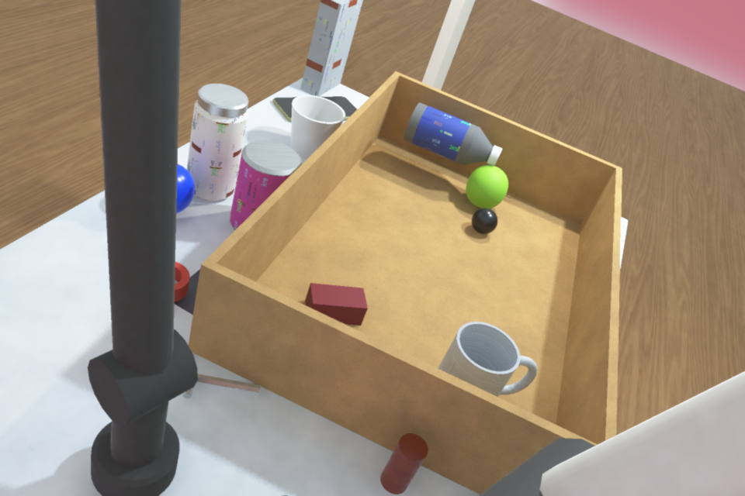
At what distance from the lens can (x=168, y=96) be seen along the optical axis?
1.083 ft

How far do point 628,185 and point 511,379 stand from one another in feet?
7.482

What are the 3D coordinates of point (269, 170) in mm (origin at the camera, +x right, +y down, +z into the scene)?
(-121, -92, 736)

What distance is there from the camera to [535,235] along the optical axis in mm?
1002

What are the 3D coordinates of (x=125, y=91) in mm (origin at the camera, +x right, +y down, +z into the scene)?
(-125, -79, 317)

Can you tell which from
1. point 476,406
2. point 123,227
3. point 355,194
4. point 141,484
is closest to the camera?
point 123,227

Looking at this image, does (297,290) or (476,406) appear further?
(297,290)

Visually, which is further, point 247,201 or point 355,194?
point 355,194

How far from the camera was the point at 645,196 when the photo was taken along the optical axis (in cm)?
272.7

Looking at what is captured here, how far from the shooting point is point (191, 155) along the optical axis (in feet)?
2.638

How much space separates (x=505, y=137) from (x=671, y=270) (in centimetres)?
156.7

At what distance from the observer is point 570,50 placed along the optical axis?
4108mm

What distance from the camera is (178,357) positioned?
1.478 feet

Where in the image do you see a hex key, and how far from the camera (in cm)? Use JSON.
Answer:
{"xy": [223, 384], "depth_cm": 61.9}

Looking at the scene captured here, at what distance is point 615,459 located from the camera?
34.4 cm

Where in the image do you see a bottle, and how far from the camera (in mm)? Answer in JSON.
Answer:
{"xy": [449, 136], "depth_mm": 973}

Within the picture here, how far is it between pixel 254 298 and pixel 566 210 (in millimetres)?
668

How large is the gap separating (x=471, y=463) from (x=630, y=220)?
216.4cm

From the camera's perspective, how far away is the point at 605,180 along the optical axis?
3.333 ft
